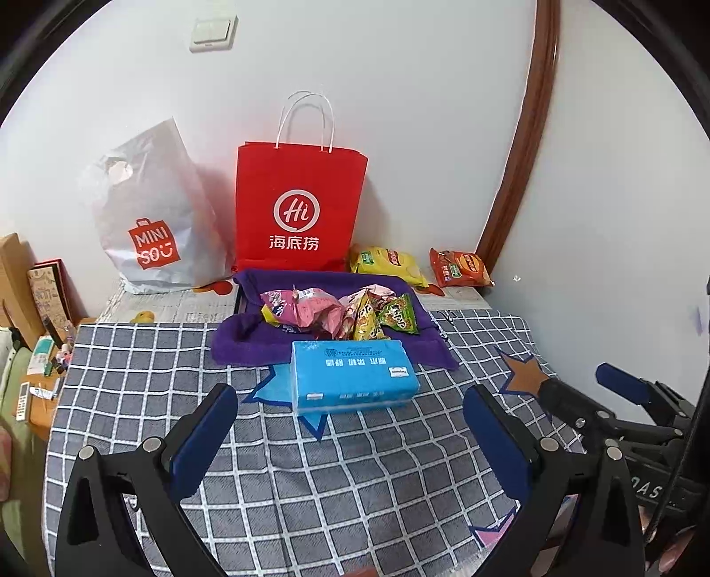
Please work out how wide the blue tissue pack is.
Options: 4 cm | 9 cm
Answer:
9 cm
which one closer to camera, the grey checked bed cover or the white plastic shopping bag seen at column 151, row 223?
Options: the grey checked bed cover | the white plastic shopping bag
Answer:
the grey checked bed cover
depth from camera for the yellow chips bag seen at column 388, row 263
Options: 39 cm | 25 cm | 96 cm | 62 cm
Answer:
62 cm
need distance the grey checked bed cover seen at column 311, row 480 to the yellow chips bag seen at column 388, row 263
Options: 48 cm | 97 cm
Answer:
48 cm
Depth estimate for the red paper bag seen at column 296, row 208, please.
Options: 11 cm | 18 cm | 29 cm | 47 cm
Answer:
47 cm
